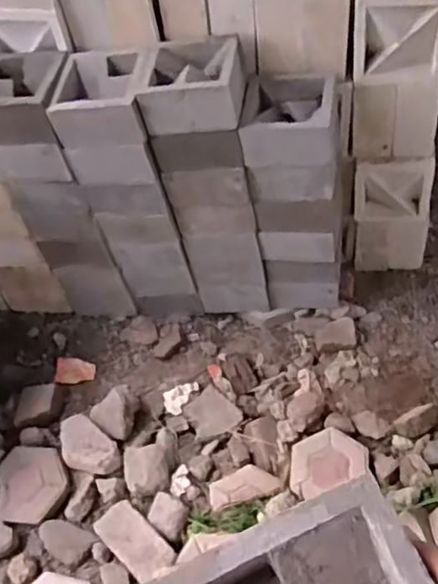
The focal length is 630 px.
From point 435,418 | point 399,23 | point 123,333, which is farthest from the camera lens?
point 123,333

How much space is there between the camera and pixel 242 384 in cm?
179.5

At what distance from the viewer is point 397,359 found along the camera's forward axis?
175.6 cm

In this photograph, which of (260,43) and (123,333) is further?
(123,333)

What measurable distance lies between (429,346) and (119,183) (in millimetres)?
955

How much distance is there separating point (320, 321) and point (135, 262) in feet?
1.83

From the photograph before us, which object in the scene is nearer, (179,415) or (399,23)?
(399,23)

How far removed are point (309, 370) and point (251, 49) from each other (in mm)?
825

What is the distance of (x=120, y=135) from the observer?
4.921 feet

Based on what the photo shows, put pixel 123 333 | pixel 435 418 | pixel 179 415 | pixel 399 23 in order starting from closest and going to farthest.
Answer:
pixel 399 23
pixel 435 418
pixel 179 415
pixel 123 333

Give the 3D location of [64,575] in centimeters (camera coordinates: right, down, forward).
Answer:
(-38.2, 69.7, 148.5)

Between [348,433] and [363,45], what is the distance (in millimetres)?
911

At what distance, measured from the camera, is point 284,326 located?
6.239 ft

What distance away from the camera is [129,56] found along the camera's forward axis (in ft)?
5.14

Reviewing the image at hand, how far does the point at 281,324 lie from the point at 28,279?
760 mm

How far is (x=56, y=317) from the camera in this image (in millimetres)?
2022

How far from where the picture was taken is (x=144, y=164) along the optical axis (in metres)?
1.55

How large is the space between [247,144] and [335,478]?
0.83m

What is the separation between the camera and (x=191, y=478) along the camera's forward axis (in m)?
1.62

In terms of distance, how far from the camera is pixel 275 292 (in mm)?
1824

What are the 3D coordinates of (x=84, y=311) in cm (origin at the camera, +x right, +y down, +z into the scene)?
(-41.0, 7.2, 200.4)

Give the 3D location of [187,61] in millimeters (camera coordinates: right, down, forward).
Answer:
(-62, -488, 1495)

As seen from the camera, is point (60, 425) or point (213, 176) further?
point (60, 425)
